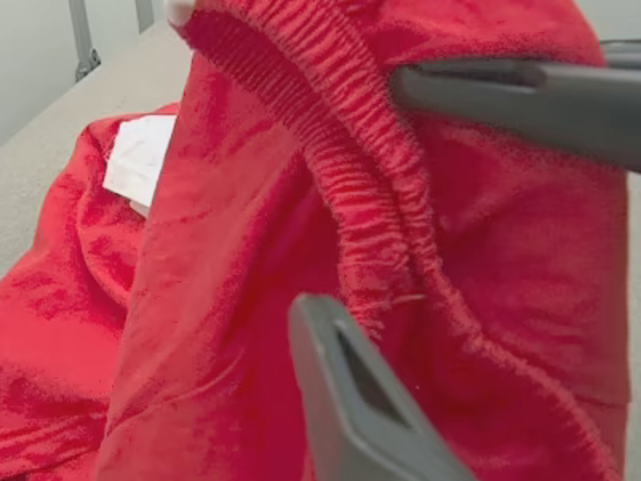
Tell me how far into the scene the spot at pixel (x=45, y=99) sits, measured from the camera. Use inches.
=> 50.3 inches.
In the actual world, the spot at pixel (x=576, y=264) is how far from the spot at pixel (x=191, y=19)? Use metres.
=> 0.097 metres.
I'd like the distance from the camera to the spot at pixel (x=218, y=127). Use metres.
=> 0.186 metres.
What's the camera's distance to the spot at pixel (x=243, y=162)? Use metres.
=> 0.184 metres.
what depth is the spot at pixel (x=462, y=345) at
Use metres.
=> 0.171 metres.
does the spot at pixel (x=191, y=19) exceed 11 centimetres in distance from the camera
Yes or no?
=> Yes.
